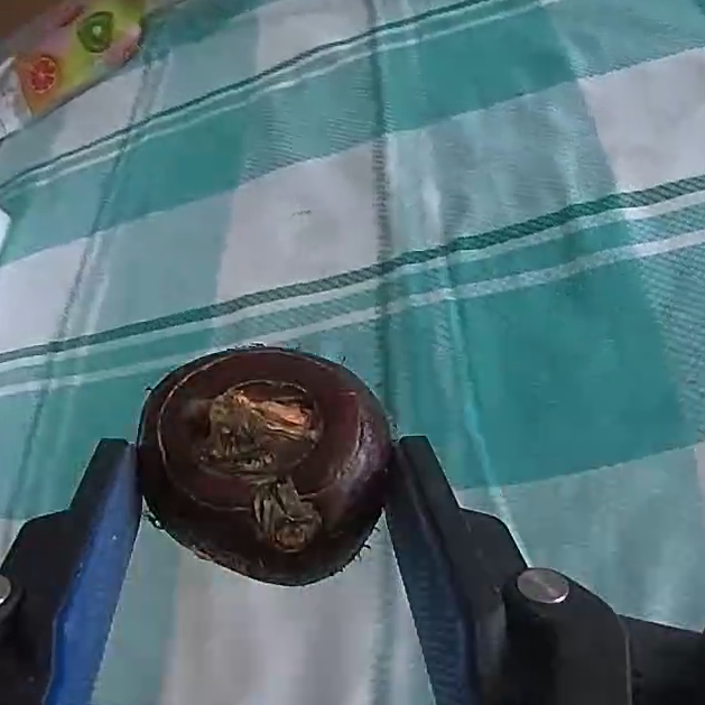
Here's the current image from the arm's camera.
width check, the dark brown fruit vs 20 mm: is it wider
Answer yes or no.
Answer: Yes.
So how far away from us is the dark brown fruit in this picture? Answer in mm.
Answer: 108
